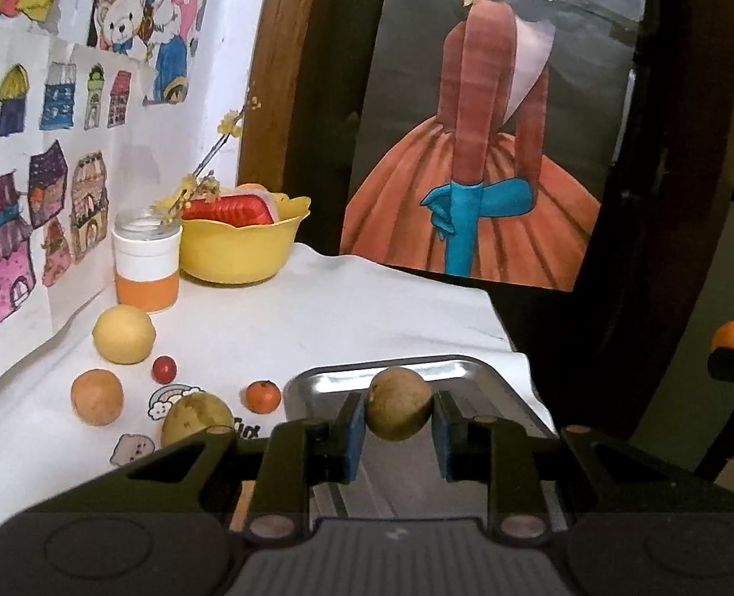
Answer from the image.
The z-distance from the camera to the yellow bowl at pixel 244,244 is 501 mm.
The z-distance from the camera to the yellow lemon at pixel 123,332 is 344 mm.
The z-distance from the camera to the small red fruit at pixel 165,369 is 349 mm.
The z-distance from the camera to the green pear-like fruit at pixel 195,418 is 257 mm.
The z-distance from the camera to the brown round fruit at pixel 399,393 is 150 mm.
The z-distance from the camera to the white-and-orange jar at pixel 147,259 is 422 mm.
